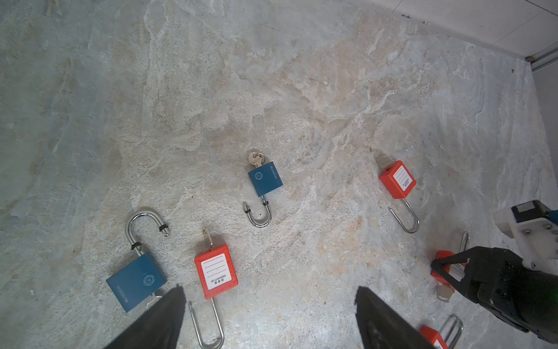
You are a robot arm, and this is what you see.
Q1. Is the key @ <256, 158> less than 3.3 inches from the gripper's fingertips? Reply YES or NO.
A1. NO.

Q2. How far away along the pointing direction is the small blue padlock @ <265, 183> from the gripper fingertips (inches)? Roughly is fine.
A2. Measured along the approach axis, the fingertips are short of the small blue padlock @ <265, 183> by 7 inches.

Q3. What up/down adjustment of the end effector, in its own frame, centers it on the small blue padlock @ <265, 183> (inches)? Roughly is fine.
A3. The up/down offset of the small blue padlock @ <265, 183> from the tool axis, in the gripper frame, is 1 inch down.

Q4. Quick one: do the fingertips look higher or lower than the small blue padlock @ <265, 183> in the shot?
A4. The fingertips are lower in the shot.

